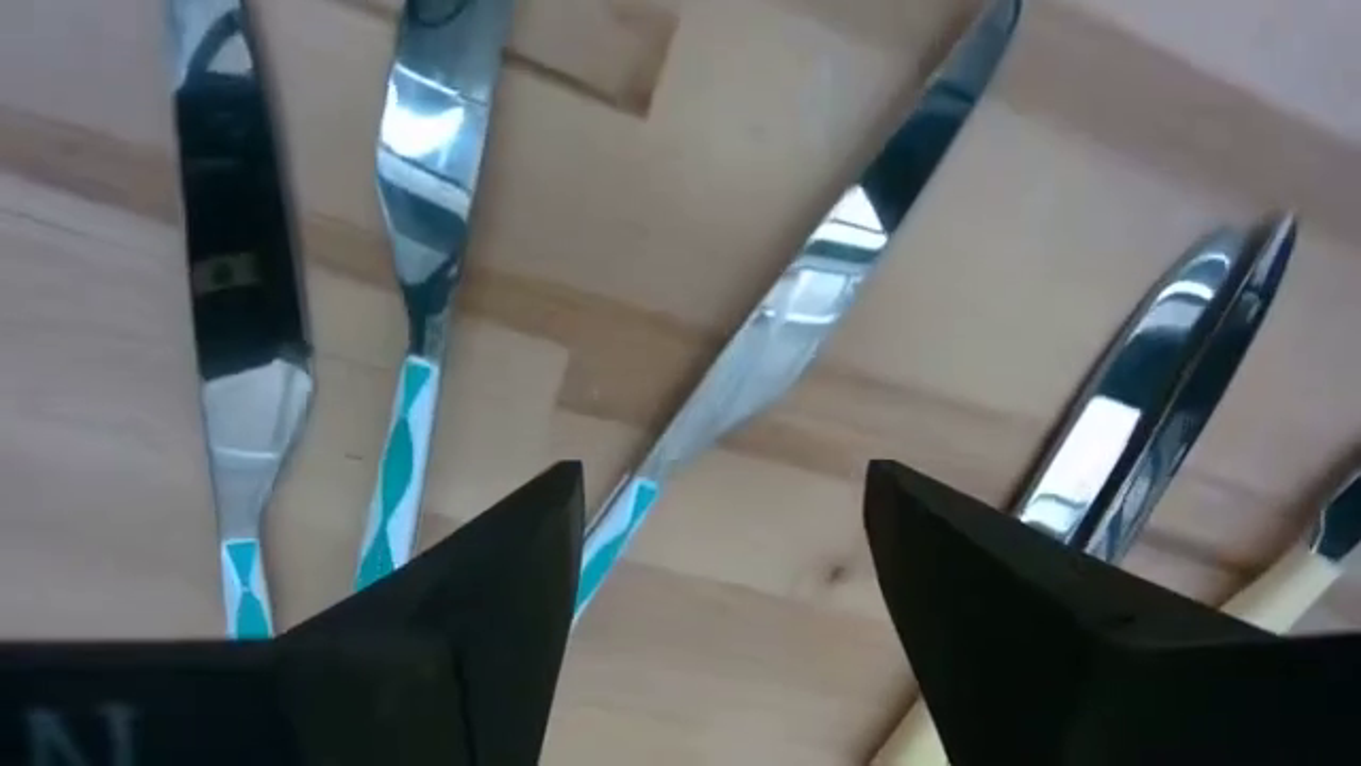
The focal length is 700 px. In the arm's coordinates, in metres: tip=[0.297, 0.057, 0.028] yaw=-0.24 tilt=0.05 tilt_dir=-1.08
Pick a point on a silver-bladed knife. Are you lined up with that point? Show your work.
Silver-bladed knife: at (758, 369)
Where the gripper would land: (720, 395)
Error right in the picture ≈ 0.008 m
Error up in the picture ≈ 0.006 m
Picture right, in the arm's axes = (cos(yaw), sin(yaw)) = (cos(-0.24), sin(-0.24)) = (0.971, -0.238)
Picture up, in the arm's axes = (-sin(yaw), cos(yaw)) = (0.238, 0.971)
Move = error right · picture right + error up · picture up = 0.008 · (0.971, -0.238) + 0.006 · (0.238, 0.971) = (0.009, 0.004) m
New position = tip + move = (0.297, 0.057) + (0.009, 0.004) = (0.306, 0.061) m
Distance to move = √(0.009² + 0.004²) = 0.010 m
Lined up (within 0.02 m)? 0.010 < 0.02, so yes
